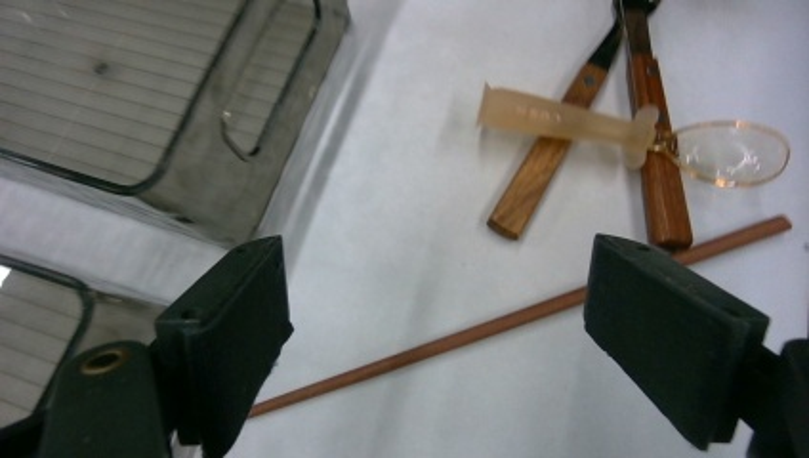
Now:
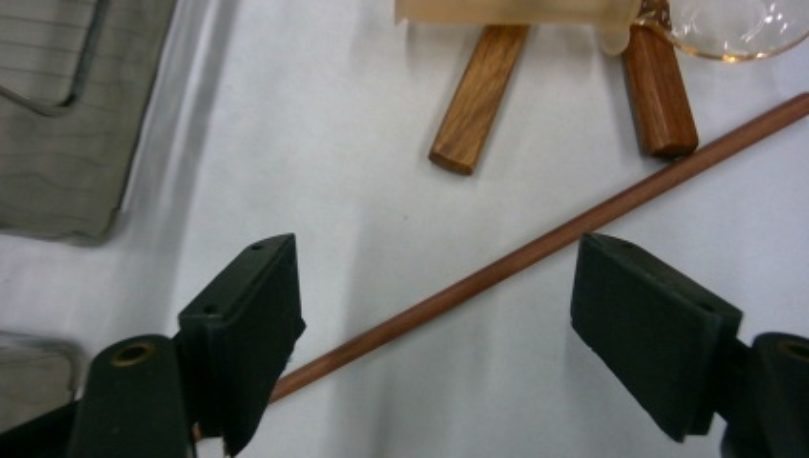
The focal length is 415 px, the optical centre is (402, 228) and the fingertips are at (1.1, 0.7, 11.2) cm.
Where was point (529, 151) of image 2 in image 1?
[562, 229]
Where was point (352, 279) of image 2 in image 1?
[417, 304]
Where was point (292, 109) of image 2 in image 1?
[391, 174]
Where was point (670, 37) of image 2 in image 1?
[677, 161]
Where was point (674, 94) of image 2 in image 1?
[676, 202]
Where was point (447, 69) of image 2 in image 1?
[507, 162]
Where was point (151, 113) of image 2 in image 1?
[289, 163]
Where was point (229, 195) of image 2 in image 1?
[336, 229]
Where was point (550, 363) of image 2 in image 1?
[561, 392]
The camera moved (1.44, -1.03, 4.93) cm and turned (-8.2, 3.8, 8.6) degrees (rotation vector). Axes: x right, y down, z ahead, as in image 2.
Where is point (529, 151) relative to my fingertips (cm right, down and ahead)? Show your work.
Same point in image 1: (562, 229)
Lens distortion: small
Without the rotation = (562, 229) rotated by (8.2, -3.8, -8.6) degrees = (527, 148)
Disparity in y = 148 - 151 = -3 px, too small to triangulate
Depth: about 14.4 cm
Right of the camera = (x - centre x) * depth / focal length = (529 - 402) * 14.4 / 415 = 4.4 cm
Down from the camera = (y - centre y) * depth / focal length = (151 - 228) * 14.4 / 415 = -2.7 cm
Offset = (right, down, depth) - fingertips = (4.4, -2.7, 14.4) - (1.1, 0.7, 11.2) = (3.3, -3.4, 3.2) cm
Between the fingers? no
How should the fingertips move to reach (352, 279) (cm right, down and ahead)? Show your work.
Same point in image 1: (417, 304)
Lens distortion: small
Without the rotation = (417, 304) rotated by (8.2, -3.8, -8.6) degrees = (396, 243)
Disparity in x = 396 - 352 = 44 px
Pixels from centre = 396 - 402 = -6 px
Depth = (focal length * move right - pixels from centre * move ahead) / disparity = (415 * 1.44 - (-6) * 4.93) / 44 = (597.6 - (-29.58)) / 44 = 627.18 / 44 = 14.3 cm
Right of the camera = (x - centre x) * depth / focal length = (352 - 402) * 14.3 / 415 = -1.7 cm
Down from the camera = (y - centre y) * depth / focal length = (279 - 228) * 14.3 / 415 = 1.8 cm
Offset = (right, down, depth) - fingertips = (-1.7, 1.8, 14.3) - (1.1, 0.7, 11.2) = (-2.8, 1.1, 3.1) cm
Between the fingers? no
